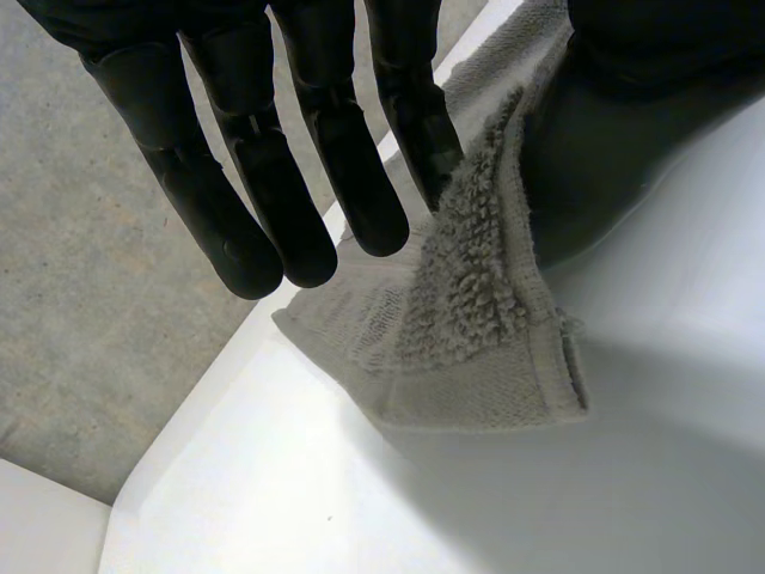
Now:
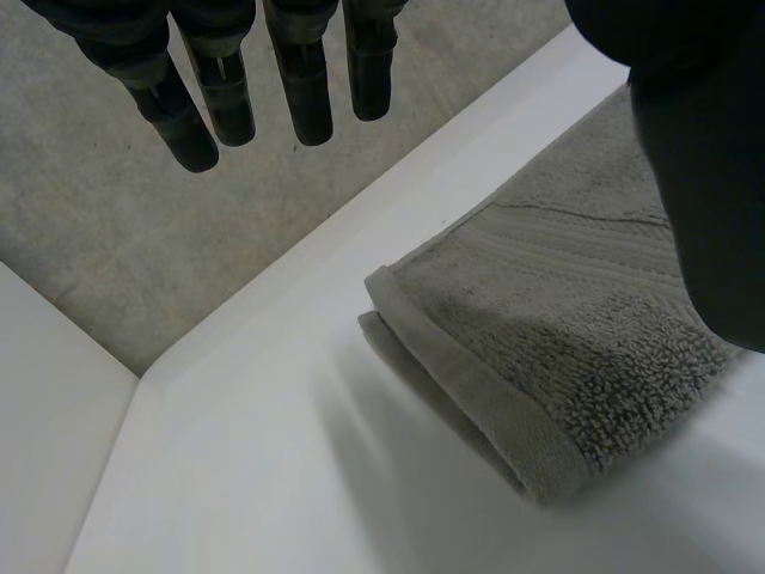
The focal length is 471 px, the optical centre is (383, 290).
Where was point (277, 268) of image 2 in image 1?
[233, 347]
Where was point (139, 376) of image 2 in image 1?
[110, 503]
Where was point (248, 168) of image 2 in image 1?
[177, 254]
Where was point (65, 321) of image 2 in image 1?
[10, 468]
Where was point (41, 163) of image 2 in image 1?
out of view
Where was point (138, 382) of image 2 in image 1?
[110, 509]
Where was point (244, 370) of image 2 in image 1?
[219, 463]
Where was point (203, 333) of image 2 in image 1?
[170, 436]
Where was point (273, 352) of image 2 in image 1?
[245, 434]
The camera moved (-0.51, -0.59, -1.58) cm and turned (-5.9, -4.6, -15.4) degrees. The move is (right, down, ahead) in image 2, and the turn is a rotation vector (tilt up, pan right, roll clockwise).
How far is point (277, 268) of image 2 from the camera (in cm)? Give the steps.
Match in image 1: (233, 347)
Lens distortion: small
Without the rotation = (233, 347) rotated by (5.9, 4.6, 15.4) degrees = (271, 262)
Shift in x = 271 − 277 = -6 px, too small to triangulate
Depth ≈ 60.7 cm
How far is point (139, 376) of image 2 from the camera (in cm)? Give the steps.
Match in image 1: (110, 503)
Lens distortion: small
Without the rotation = (110, 503) rotated by (5.9, 4.6, 15.4) degrees = (129, 372)
Shift in x = 129 − 139 = -10 px
Pixels from centre = 129 − 383 = -254 px
Depth = (focal length × move right − pixels from centre × move ahead) ÷ shift = (471 × (-0.51) − (-254) × (-1.58)) ÷ (-10) = (-240.21 − 401.32) ÷ (-10) = -641.53 ÷ (-10) = 64.2 cm
